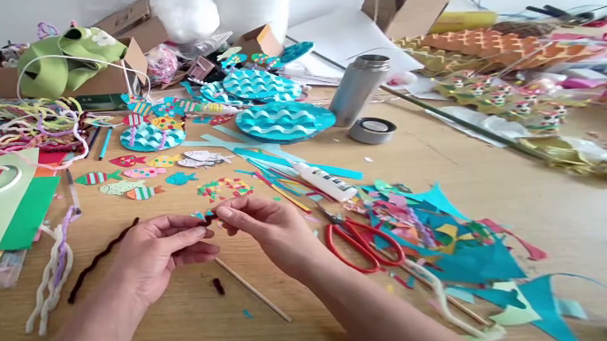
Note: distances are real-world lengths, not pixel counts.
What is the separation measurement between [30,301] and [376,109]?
0.793 metres

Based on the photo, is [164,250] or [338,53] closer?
[164,250]

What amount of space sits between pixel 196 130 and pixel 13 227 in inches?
16.14

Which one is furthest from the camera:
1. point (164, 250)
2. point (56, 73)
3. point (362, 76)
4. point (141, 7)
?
point (141, 7)

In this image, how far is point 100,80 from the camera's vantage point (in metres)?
0.448

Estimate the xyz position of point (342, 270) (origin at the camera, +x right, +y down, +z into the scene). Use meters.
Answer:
(0.026, 0.117, 0.317)

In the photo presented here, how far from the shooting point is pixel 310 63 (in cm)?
86.9

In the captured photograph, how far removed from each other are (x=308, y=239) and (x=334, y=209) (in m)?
0.169

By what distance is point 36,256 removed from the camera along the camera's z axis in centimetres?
27.5

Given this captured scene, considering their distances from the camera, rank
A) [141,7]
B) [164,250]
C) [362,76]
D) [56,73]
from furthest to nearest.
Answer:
[141,7], [362,76], [56,73], [164,250]

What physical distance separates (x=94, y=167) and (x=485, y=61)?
1.012m

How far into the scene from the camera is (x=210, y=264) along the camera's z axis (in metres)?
0.355

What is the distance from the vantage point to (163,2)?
70.7cm

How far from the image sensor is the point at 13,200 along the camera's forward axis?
309 millimetres

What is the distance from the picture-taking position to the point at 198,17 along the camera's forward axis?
77.7cm

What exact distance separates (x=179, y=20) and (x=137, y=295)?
0.898 metres

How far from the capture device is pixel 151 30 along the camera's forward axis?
26.54 inches

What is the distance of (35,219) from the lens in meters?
0.300

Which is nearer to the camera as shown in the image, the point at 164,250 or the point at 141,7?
the point at 164,250

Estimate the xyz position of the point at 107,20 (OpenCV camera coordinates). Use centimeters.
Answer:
(-61.9, -70.0, 72.4)

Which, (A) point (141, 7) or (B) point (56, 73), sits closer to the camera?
(B) point (56, 73)

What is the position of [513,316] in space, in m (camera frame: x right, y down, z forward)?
(0.174, 0.180, 0.428)

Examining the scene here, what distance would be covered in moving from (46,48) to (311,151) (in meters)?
0.551
